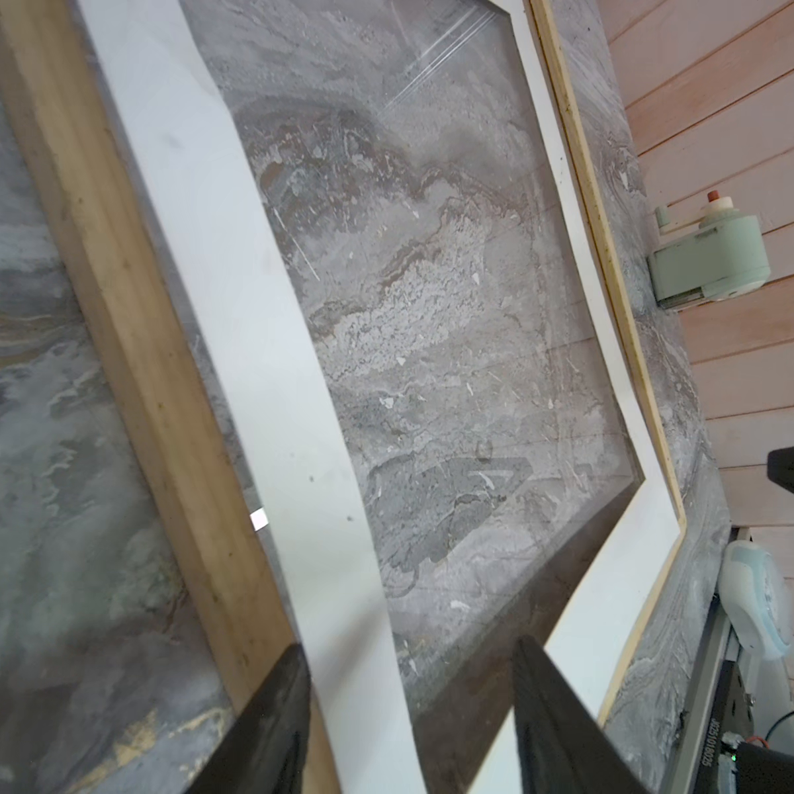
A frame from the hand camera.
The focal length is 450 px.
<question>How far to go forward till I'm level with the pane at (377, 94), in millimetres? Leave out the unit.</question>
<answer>180</answer>
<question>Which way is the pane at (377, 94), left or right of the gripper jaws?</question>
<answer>left</answer>
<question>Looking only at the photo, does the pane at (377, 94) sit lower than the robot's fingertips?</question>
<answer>no</answer>
